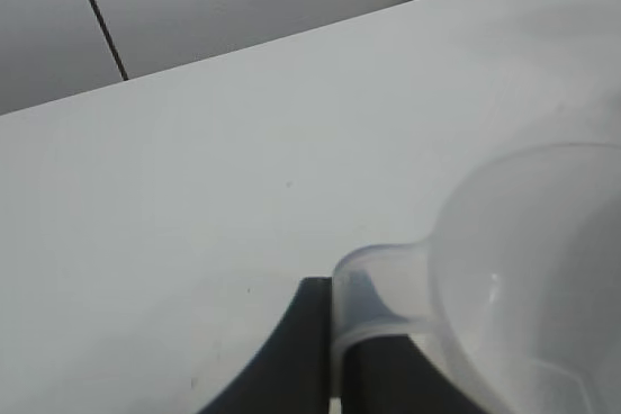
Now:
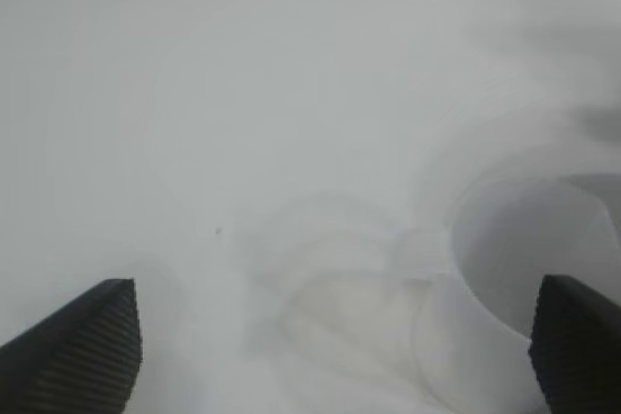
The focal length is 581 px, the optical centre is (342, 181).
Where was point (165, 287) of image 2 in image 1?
out of view
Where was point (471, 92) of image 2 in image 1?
[477, 109]
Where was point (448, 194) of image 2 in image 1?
[483, 247]
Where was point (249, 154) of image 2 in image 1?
[215, 258]
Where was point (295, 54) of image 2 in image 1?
[255, 118]
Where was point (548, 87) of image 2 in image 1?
[568, 79]
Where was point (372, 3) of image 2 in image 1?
[336, 38]
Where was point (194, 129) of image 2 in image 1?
[142, 243]
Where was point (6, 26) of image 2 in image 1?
out of view
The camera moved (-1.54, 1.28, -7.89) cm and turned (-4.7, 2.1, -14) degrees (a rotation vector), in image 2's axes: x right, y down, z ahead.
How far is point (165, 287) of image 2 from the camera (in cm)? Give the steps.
In image 1: out of view, so can't triangulate
Estimated depth ≈ 26.6 cm
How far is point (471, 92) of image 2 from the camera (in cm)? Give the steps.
In image 1: (477, 109)
Lens distortion: small
Without the rotation = (477, 109) rotated by (4.7, -2.1, 14) degrees = (476, 94)
Disparity in x = 476 - 471 = 5 px, too small to triangulate
Estimated depth ≈ 39.8 cm
